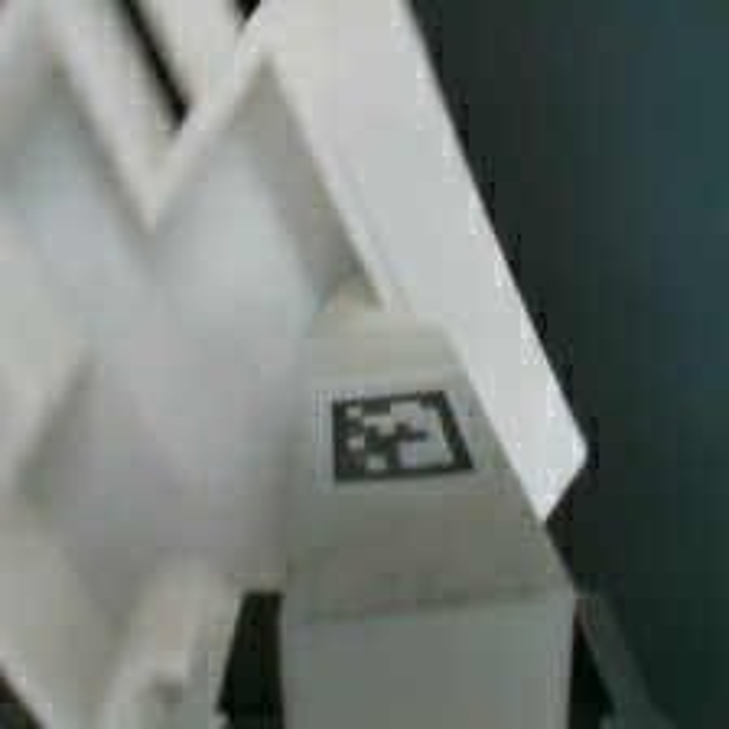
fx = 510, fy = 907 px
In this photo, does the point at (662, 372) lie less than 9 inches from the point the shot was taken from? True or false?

true

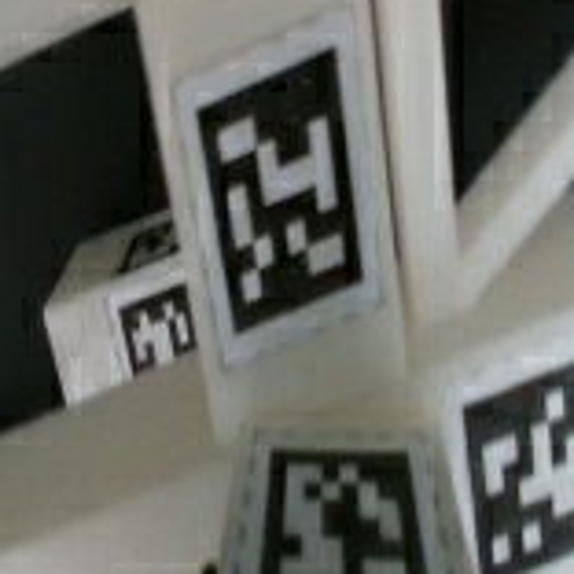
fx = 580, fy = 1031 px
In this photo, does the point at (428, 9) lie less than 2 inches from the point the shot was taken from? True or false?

false

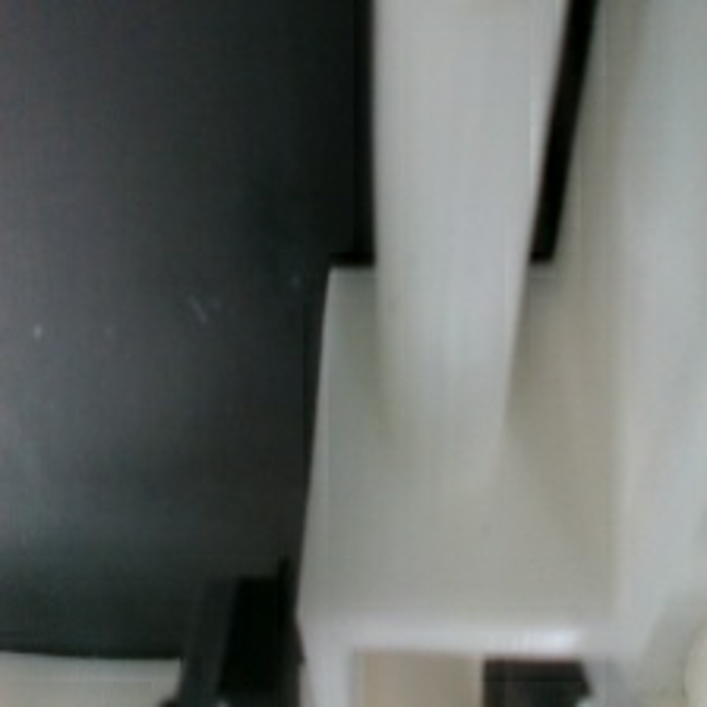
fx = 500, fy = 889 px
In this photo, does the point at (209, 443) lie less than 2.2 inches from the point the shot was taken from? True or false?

false

